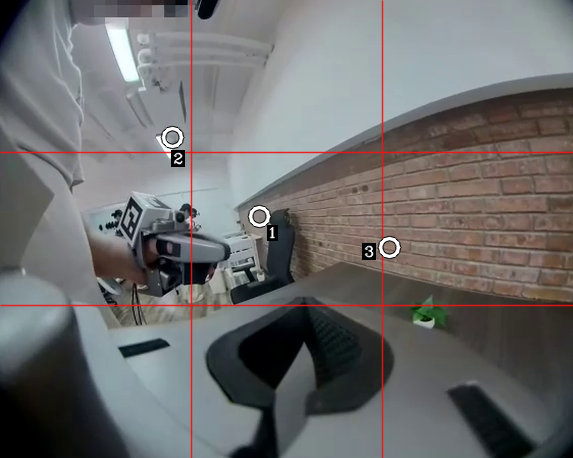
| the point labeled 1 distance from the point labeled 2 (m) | 2.8 |
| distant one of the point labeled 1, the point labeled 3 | point labeled 1 |
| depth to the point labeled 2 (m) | 2.8 |
